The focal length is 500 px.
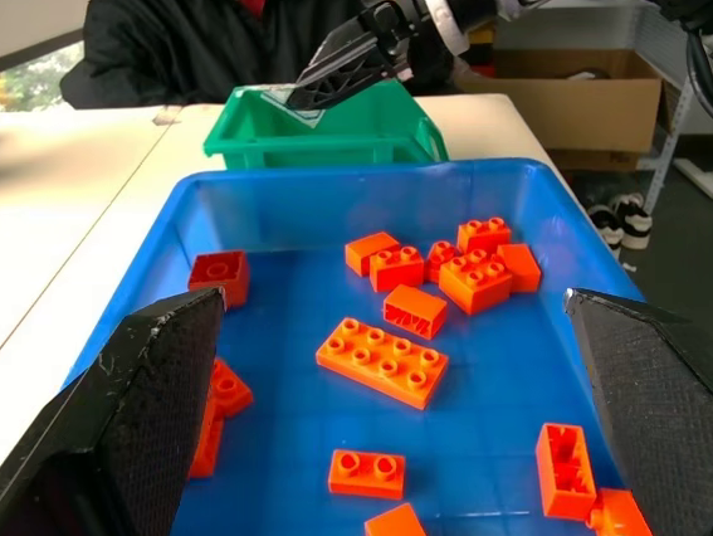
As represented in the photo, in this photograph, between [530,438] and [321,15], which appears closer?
[530,438]

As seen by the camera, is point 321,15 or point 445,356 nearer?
point 445,356

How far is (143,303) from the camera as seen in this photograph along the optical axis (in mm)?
237

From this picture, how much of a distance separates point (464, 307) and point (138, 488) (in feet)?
0.805

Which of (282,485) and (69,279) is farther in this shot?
(69,279)

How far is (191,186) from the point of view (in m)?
0.318

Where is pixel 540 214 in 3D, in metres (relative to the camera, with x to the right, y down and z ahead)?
(0.112, -0.033, 0.305)

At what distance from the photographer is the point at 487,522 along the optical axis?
19.8 centimetres

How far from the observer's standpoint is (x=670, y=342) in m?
0.070

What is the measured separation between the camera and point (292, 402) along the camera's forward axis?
24.4 cm

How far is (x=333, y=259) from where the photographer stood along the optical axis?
1.104 ft

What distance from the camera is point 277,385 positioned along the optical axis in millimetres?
252

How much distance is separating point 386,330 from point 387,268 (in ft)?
0.128

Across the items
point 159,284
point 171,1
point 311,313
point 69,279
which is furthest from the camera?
point 171,1

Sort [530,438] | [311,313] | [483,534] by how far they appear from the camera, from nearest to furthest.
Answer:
1. [483,534]
2. [530,438]
3. [311,313]

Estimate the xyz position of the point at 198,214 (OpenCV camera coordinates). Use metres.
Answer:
(-0.104, -0.035, 0.321)

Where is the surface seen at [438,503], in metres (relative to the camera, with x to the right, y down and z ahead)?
(0.033, 0.097, 0.204)

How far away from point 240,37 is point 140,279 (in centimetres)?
66.4

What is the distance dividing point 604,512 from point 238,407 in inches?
6.33

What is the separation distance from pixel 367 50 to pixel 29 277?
288 mm

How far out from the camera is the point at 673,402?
0.068m

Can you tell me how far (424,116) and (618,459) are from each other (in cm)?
38.3

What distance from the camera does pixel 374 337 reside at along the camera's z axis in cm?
26.4
